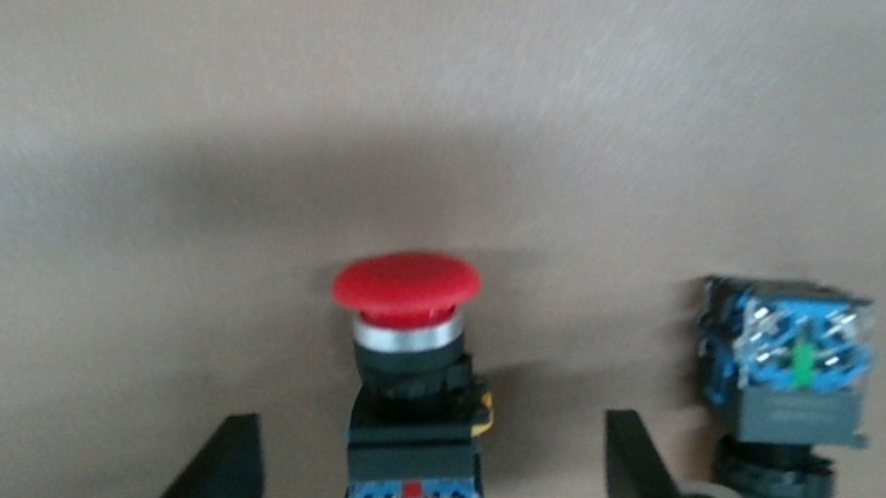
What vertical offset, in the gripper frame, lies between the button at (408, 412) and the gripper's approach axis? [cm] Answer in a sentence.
To bring the jaws onto the button at (408, 412) vertically in the wrist view, the gripper should travel 0.4 centimeters up.
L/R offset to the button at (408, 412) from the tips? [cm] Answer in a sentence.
The lateral shift required before the jaws line up with the button at (408, 412) is 0.6 centimeters left.
